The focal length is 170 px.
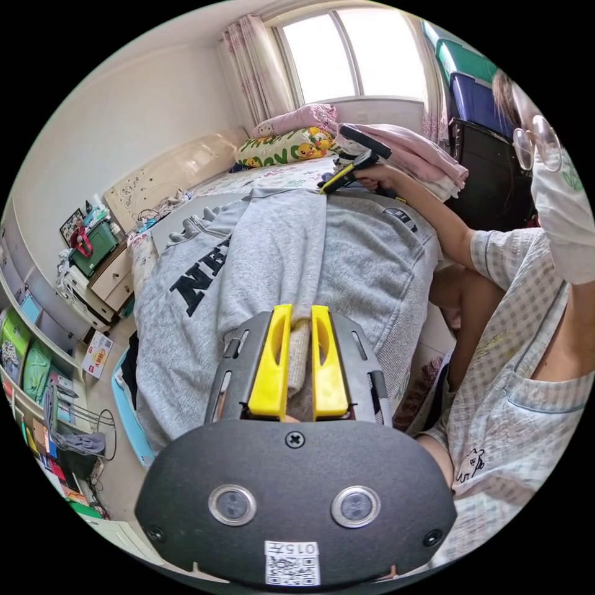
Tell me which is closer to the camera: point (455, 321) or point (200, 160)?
point (455, 321)

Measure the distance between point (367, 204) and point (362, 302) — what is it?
46.5 centimetres

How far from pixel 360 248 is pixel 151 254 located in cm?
142.2

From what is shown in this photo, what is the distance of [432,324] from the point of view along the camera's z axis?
3.717 ft

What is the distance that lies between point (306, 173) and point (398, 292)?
1.418 meters

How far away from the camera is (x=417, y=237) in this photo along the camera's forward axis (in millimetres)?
475

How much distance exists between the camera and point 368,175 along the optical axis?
1.929ft

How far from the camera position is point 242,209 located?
0.865 m

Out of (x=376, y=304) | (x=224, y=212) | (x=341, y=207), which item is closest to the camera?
(x=376, y=304)

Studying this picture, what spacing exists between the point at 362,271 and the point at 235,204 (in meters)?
0.948

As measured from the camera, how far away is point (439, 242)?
1.862 feet

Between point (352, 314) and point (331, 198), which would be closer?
point (352, 314)

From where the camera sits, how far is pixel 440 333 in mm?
1078

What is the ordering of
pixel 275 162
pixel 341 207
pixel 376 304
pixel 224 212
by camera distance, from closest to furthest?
pixel 376 304
pixel 341 207
pixel 224 212
pixel 275 162

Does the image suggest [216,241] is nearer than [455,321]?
Yes

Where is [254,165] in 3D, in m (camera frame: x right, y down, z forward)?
(-0.742, -2.278, 2.275)

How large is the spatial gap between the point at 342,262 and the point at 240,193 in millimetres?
1273

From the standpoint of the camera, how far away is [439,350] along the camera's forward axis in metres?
1.008

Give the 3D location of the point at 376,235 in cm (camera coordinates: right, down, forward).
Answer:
(23.4, -20.8, 47.5)

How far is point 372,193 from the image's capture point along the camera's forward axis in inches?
26.44

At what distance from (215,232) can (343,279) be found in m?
0.691

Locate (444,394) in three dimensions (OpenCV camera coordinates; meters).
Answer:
(0.819, 0.511, 0.694)

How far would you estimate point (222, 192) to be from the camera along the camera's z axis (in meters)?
1.540
